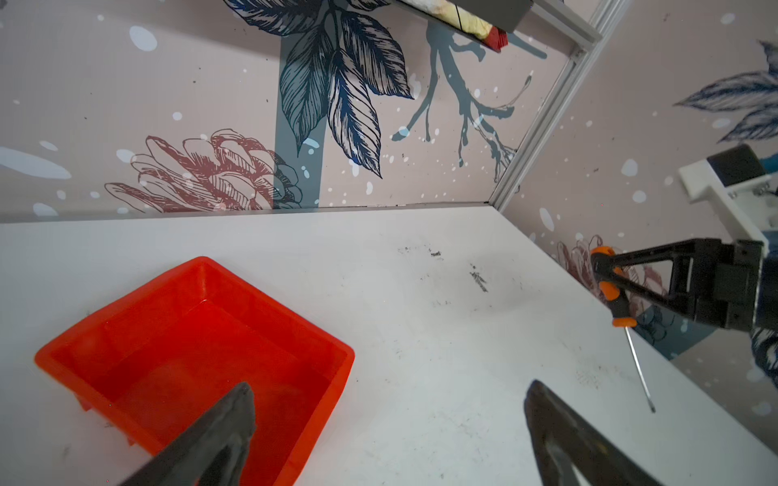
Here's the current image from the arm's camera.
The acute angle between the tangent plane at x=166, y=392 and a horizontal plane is 3 deg.
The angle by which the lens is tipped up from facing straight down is 54 deg.
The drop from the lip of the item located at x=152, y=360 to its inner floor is 5.7cm.
